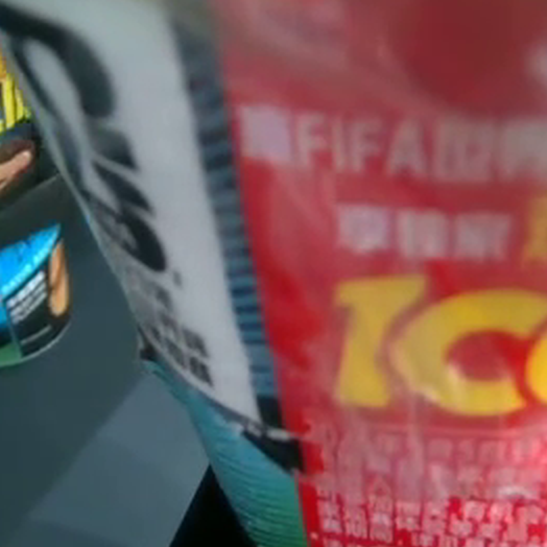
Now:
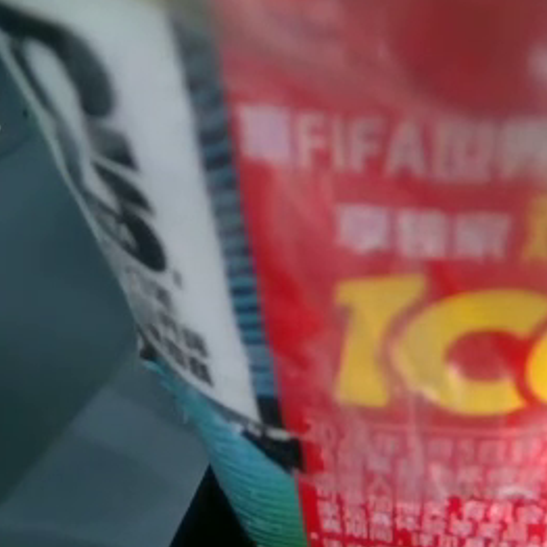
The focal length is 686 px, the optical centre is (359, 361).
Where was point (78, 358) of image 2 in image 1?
[104, 366]
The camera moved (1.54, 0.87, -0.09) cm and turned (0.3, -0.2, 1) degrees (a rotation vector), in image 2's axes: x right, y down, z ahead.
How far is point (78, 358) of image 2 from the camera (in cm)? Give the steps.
Same point in image 1: (104, 366)
Lens distortion: small
Corrected for the turn = (104, 366) rotated by (-0.3, 0.2, -1) degrees = (107, 374)
Parallax in x = 107 − 78 = 29 px
Pixels from centre = 107 − 359 = -252 px
Depth = (focal length × move right − pixels from centre × move ahead) ÷ parallax = (686 × 1.54 − (-252) × (-0.09)) ÷ 29 = (1056.44 − 22.68) ÷ 29 = 1033.76 ÷ 29 = 35.6 cm
